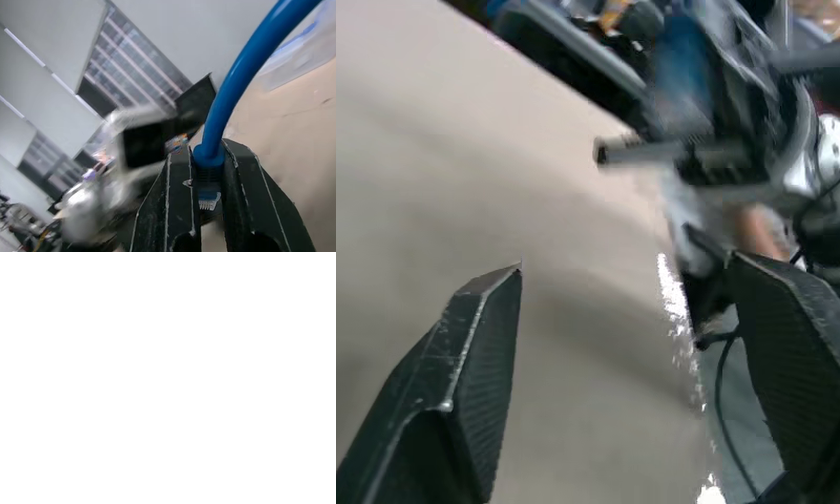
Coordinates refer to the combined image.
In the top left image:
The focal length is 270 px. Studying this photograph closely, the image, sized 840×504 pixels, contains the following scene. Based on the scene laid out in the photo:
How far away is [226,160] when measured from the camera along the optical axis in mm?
81

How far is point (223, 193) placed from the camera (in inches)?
3.15

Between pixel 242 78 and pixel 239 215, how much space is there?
3.2 cm

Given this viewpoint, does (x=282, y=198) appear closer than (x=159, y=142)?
Yes

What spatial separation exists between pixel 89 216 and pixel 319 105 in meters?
0.321

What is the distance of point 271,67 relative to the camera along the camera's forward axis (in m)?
0.542

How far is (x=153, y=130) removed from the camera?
0.696ft

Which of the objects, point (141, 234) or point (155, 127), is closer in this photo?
point (141, 234)

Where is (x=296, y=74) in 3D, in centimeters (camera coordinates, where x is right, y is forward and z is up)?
(24.5, 50.3, 9.8)

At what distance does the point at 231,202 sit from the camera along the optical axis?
6.9 cm

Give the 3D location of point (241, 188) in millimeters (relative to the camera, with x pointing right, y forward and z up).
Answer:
(18, 66, -15)

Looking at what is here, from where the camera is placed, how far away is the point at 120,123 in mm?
205

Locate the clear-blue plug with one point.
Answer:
(203, 195)

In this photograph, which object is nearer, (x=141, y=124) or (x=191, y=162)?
(x=191, y=162)

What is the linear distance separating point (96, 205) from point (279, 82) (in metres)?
0.424

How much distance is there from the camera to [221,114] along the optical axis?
2.83 inches

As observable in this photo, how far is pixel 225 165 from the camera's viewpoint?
0.266ft
